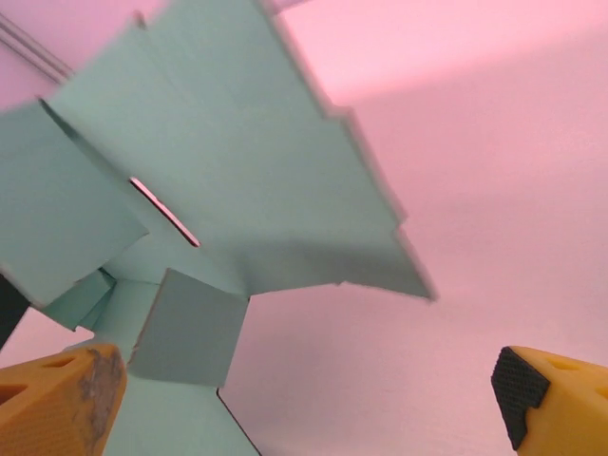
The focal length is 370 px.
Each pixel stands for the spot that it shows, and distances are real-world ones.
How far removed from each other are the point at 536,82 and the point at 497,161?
0.07 meters

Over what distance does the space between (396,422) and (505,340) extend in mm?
79

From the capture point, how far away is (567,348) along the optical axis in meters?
0.20

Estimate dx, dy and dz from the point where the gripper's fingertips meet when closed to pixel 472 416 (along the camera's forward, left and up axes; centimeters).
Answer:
(10.8, -9.0, -6.8)

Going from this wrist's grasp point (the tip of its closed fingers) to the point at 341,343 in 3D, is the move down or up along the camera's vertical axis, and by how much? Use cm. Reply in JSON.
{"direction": "down", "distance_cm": 4.4}

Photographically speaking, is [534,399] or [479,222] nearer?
[534,399]

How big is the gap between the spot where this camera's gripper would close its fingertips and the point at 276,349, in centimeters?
19.2

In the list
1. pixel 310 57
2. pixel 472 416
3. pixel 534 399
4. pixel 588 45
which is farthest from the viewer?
pixel 310 57

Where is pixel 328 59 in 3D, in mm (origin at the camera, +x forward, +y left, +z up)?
(398, -24, 181)

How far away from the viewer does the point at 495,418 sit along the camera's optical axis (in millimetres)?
196

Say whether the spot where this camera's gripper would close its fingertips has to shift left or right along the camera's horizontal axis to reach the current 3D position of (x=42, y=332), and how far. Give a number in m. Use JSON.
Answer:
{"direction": "left", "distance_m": 0.312}

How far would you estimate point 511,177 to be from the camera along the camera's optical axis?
0.25 m

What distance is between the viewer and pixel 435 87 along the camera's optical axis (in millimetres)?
312

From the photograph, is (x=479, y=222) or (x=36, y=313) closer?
(x=479, y=222)

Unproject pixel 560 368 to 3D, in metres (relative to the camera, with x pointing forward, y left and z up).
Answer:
(0.079, -0.055, -0.030)

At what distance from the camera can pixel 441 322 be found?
230mm

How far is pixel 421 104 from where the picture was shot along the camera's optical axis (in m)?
0.31

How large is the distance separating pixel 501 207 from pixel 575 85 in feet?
0.34

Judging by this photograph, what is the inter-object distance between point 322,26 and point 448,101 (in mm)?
209

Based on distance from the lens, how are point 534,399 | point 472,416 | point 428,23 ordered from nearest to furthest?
point 534,399 < point 472,416 < point 428,23

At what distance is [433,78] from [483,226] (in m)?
0.15

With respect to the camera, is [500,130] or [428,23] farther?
[428,23]

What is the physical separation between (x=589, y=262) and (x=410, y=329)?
107 millimetres

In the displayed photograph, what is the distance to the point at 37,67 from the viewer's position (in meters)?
0.67

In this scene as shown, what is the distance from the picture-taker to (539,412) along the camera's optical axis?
0.08 m

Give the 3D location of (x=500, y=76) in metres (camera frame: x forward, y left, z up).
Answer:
(0.286, -0.151, 0.118)

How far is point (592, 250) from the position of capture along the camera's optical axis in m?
0.21
